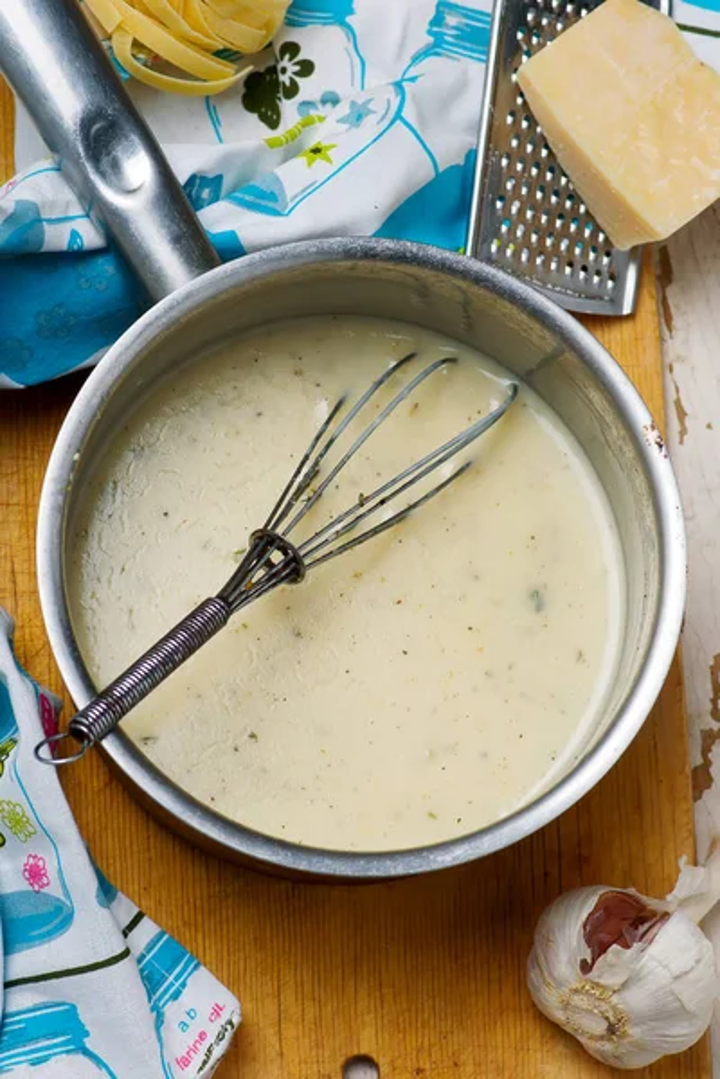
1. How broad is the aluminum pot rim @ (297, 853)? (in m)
0.181 meters
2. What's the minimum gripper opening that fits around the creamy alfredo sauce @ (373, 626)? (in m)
0.164 meters
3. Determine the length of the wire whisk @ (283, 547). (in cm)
17.5 centimeters
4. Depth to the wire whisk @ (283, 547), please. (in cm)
62.4 centimeters
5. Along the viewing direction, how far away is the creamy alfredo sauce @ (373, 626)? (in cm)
64.9 centimeters
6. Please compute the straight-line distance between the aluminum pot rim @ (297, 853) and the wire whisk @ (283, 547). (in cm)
9.0 centimeters
